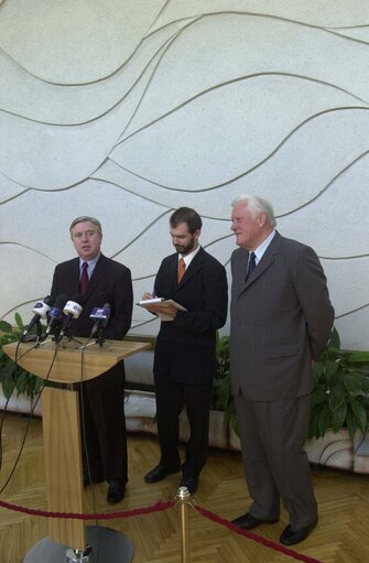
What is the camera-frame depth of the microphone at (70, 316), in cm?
207.8
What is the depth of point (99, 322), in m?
2.14
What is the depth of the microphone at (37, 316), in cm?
215.8
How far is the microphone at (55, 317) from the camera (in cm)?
216.4
